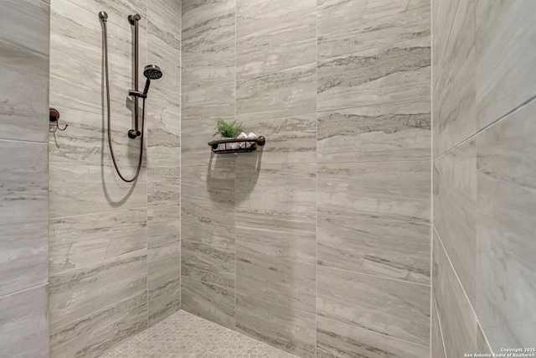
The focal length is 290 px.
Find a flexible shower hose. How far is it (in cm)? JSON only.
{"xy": [109, 113], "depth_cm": 184.9}
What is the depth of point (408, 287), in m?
1.55
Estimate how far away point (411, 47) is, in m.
1.53
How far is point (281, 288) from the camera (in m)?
1.90
